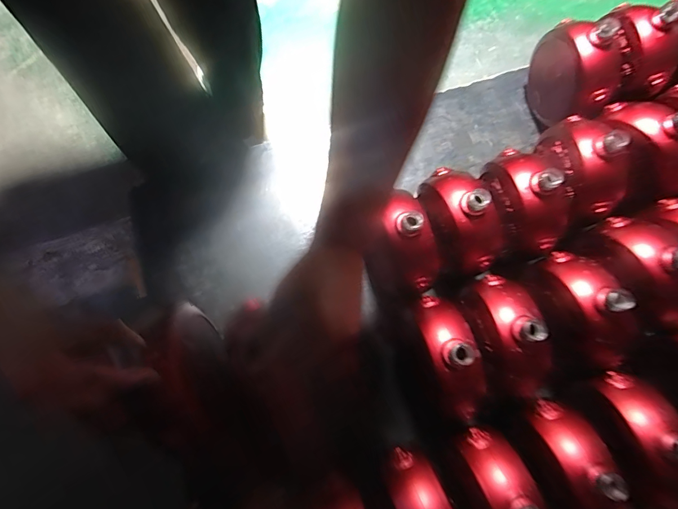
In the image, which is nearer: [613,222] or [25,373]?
[25,373]

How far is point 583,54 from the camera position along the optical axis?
1.818ft

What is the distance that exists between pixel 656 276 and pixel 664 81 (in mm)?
280

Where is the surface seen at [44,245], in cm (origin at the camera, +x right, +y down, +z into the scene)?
(-55.0, -1.6, 72.1)

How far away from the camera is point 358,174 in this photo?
12.83 inches

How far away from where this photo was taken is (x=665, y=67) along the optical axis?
55.8 cm

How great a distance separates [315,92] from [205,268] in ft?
1.731

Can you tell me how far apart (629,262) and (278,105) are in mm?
742

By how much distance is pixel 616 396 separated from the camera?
0.462 metres

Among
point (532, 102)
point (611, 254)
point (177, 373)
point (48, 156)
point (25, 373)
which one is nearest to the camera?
point (25, 373)

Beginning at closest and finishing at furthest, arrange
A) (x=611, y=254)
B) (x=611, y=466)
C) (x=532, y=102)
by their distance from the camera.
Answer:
(x=611, y=466), (x=611, y=254), (x=532, y=102)

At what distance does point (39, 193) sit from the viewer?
758 millimetres

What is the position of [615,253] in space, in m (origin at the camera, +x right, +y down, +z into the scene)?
(0.324, -0.002, 0.506)

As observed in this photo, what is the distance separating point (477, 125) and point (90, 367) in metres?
0.625

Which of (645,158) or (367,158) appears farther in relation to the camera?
(645,158)

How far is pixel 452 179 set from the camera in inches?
19.93

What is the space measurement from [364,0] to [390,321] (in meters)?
0.398

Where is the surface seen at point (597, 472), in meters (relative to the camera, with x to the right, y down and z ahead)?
(0.244, 0.207, 0.407)

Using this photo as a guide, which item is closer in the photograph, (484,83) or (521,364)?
(521,364)

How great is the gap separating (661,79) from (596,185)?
0.642 feet

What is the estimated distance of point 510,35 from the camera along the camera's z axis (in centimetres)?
88.7

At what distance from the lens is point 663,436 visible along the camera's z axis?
0.428 m

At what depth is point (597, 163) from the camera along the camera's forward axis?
19.72 inches
